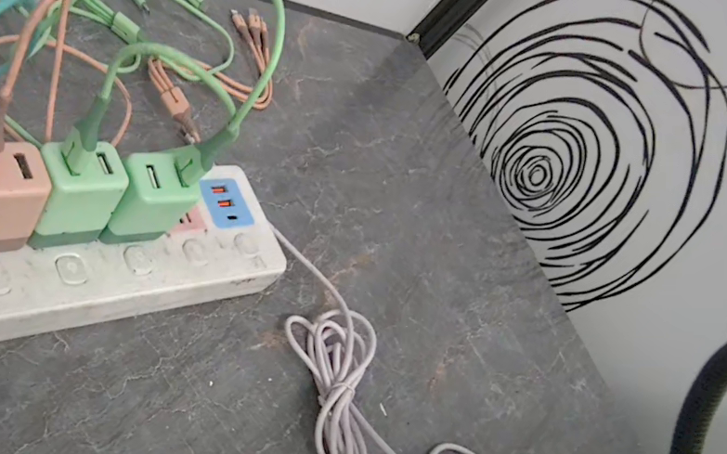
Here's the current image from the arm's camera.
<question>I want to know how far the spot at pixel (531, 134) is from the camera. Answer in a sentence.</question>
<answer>The camera is 32.9 inches from the spot at pixel (531, 134).</answer>
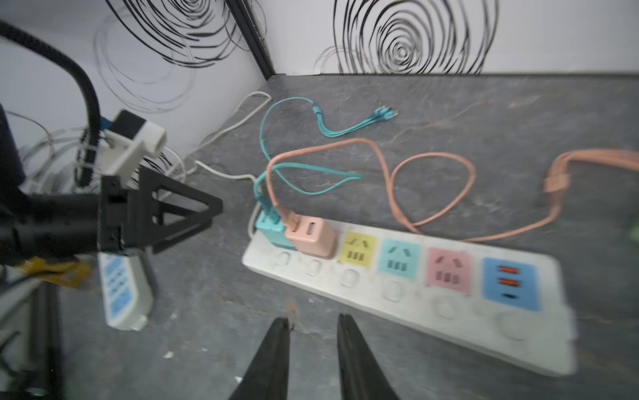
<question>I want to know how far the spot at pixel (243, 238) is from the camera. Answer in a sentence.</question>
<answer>The camera is 13.8 inches from the spot at pixel (243, 238).</answer>
